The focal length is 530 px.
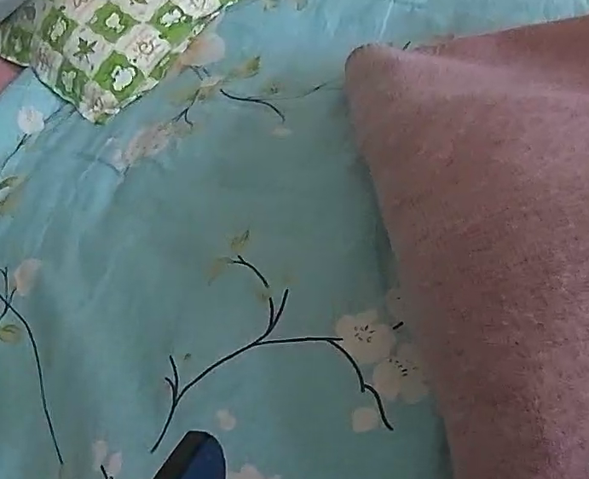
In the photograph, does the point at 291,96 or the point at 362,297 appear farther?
the point at 291,96

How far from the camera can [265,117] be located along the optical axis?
341 millimetres

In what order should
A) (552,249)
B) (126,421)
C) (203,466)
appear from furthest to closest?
(126,421), (552,249), (203,466)

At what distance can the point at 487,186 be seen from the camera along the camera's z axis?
0.17m

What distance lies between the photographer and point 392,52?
11.44 inches

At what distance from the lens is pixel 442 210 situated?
171 millimetres

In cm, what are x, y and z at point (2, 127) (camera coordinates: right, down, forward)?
(-27.0, -10.5, 41.9)

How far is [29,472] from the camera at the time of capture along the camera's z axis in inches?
7.55

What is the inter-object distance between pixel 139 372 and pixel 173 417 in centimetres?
3.0

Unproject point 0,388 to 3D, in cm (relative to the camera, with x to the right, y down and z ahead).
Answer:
(-15.4, 6.9, 23.1)

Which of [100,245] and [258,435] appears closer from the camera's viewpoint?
[258,435]

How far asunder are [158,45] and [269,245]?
277mm

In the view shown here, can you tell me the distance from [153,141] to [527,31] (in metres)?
0.26

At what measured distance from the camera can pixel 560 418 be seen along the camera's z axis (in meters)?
0.11

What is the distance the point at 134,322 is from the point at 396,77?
0.17 metres

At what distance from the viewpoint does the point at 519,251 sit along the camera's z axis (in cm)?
14.4

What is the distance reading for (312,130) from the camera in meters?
0.32

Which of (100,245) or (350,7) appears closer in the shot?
(100,245)

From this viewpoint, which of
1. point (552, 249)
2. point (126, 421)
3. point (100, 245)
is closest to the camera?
point (552, 249)

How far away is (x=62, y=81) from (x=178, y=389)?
360 millimetres

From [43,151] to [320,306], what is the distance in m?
0.31

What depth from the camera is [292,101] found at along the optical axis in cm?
34.8

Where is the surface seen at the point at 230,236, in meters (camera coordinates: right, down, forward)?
(-0.032, -0.002, 0.264)
